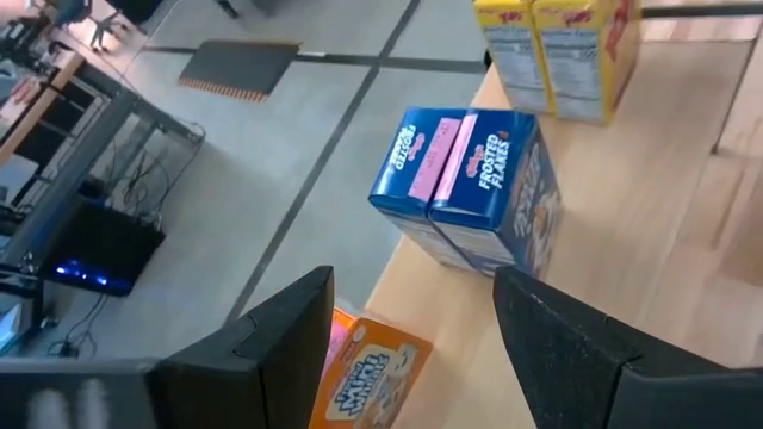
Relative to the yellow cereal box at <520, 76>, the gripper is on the left.
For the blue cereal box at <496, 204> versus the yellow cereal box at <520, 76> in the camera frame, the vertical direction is down.
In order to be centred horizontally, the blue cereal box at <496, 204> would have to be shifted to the left.
